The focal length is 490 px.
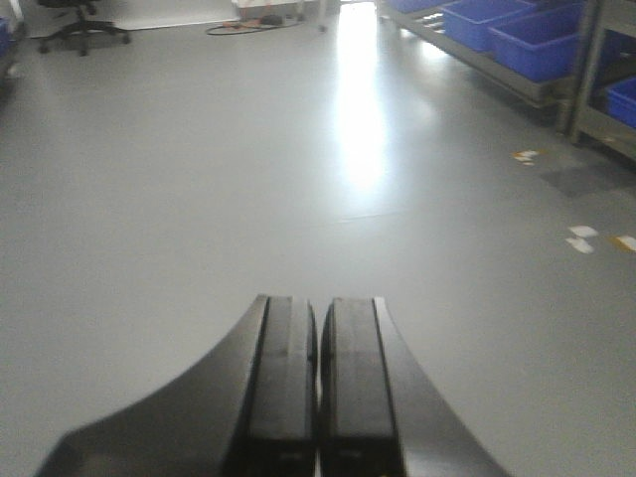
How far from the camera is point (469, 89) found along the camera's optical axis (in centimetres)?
254.0

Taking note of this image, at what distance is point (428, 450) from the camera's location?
74mm

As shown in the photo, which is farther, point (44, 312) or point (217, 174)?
point (217, 174)

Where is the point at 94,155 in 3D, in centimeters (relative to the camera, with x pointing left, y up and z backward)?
(93.9, 26.5, -220.3)

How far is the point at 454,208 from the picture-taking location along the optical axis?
1.715m

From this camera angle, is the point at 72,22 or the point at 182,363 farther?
the point at 72,22

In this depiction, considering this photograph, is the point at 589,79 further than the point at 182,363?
Yes

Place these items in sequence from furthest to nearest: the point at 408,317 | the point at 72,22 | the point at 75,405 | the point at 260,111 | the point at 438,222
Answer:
the point at 72,22 > the point at 260,111 > the point at 438,222 > the point at 408,317 > the point at 75,405

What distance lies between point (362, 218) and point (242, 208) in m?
0.440

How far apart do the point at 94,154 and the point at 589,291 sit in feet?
6.522

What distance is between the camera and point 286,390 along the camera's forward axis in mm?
89

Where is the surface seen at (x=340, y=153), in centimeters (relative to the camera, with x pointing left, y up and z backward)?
(-15.1, 26.2, -208.9)

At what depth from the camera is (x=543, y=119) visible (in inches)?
87.29

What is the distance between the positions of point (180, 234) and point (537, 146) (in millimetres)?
1467

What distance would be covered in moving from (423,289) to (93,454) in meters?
1.400

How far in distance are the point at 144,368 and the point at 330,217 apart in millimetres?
789

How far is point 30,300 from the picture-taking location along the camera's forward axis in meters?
1.460

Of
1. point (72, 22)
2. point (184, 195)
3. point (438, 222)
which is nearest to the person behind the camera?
point (438, 222)

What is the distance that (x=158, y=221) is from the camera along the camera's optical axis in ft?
5.777

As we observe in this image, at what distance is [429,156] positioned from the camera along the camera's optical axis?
6.639ft

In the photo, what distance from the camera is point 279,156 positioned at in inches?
82.94

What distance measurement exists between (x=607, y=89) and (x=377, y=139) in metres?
0.875

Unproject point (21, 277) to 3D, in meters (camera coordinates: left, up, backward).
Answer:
(0.890, -0.199, -1.550)
